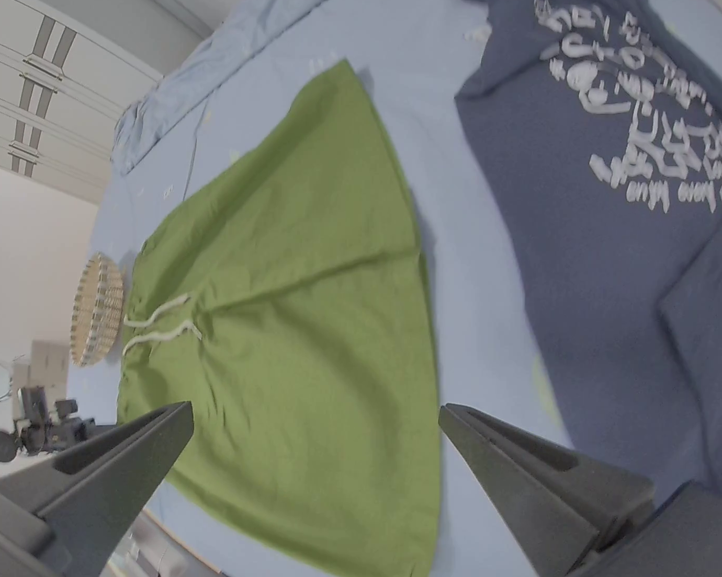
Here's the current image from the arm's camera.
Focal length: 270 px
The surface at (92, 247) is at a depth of 74.6 cm.
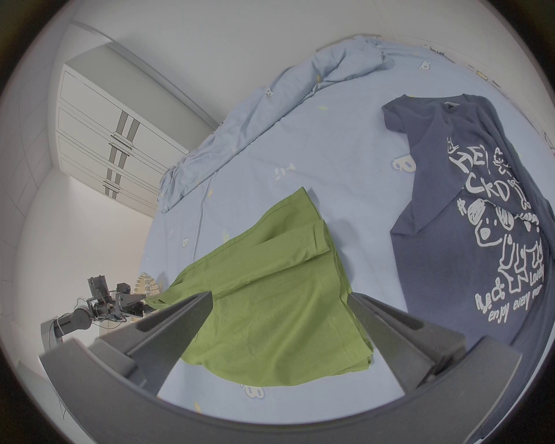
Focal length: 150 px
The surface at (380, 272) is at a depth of 14.7 cm.
